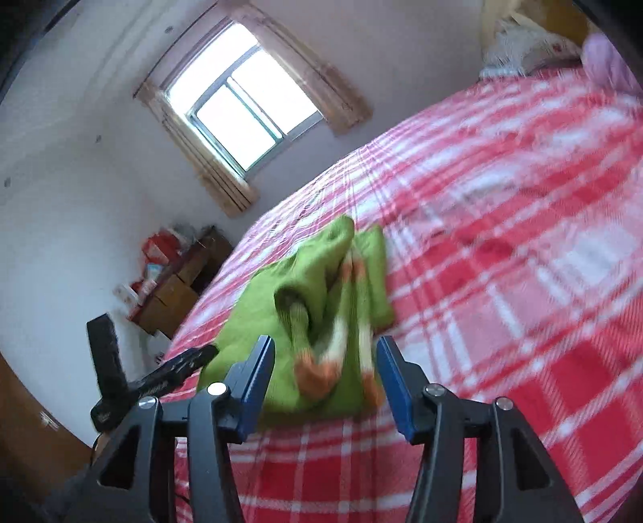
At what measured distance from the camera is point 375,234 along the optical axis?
0.303m

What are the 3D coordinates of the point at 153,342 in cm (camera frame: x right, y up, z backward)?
(-137.6, -53.7, -158.9)

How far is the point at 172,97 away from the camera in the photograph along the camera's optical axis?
5.130 ft

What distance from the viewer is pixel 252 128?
72.11 inches

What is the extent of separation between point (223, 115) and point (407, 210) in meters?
2.239

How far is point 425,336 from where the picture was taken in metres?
0.168

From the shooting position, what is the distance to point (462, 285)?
176mm

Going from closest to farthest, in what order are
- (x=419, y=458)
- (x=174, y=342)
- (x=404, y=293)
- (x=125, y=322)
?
1. (x=419, y=458)
2. (x=404, y=293)
3. (x=174, y=342)
4. (x=125, y=322)

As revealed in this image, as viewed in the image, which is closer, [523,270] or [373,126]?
[523,270]

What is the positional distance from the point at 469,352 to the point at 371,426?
79 millimetres

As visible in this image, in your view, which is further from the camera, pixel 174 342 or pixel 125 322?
pixel 125 322

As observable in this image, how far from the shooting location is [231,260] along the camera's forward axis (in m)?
0.987

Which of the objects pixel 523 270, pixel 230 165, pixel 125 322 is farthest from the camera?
pixel 230 165

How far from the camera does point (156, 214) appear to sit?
2238 mm

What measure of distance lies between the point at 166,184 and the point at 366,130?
2.010 m

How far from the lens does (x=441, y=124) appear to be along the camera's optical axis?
1.770 ft

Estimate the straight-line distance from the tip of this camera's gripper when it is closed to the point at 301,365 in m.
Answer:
0.023

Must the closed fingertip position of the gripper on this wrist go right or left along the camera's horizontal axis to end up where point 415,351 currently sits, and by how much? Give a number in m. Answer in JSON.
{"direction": "right", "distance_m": 0.066}

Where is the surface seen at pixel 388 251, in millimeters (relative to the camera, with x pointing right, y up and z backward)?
(77, 30, -288)

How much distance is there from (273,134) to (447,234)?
82.09 inches

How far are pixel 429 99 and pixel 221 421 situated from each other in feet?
7.109

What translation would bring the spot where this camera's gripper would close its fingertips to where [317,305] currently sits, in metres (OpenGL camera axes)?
(-0.006, 0.013, -0.064)

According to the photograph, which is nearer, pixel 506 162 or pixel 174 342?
pixel 506 162

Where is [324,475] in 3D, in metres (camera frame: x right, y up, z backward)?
(0.000, -0.132, -0.123)

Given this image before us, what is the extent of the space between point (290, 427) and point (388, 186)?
422 millimetres

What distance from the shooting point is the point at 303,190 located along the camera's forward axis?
1159mm

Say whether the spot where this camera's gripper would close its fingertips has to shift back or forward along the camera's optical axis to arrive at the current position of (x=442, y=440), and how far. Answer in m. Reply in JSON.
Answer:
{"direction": "back", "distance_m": 0.078}
